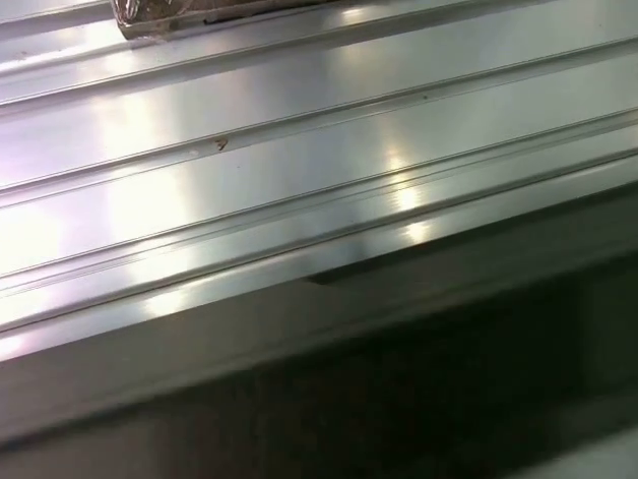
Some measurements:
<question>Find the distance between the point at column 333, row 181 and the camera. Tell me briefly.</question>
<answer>Maybe 0.208 m.</answer>
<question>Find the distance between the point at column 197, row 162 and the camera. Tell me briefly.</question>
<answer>Maybe 0.202 m.</answer>
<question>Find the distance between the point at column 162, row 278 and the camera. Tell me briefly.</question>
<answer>Maybe 0.196 m.</answer>
